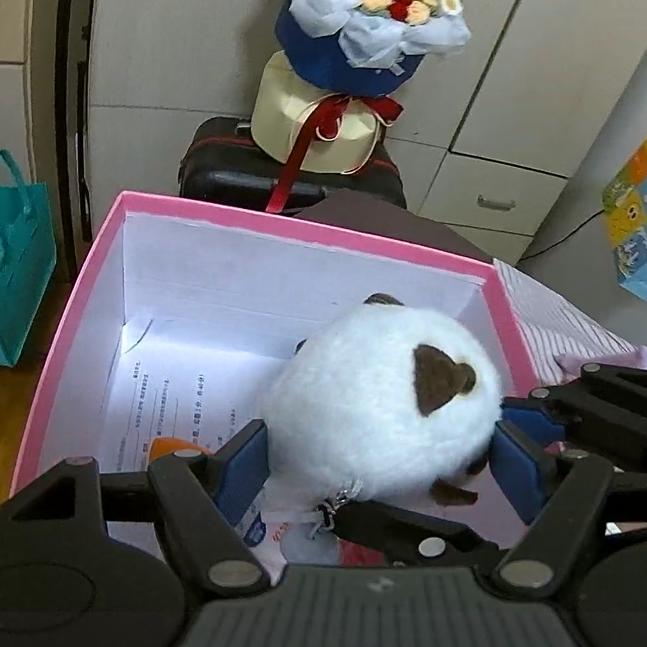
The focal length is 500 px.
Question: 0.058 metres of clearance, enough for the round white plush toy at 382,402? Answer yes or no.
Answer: no

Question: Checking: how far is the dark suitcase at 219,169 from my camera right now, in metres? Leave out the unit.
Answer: 0.678

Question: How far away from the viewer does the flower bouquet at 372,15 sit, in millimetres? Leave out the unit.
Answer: 483

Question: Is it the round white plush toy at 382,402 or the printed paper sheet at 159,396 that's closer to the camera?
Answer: round white plush toy

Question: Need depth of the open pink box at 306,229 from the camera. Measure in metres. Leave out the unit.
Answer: 0.241

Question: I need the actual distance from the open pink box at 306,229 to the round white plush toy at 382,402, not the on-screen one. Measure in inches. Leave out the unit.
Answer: 5.2

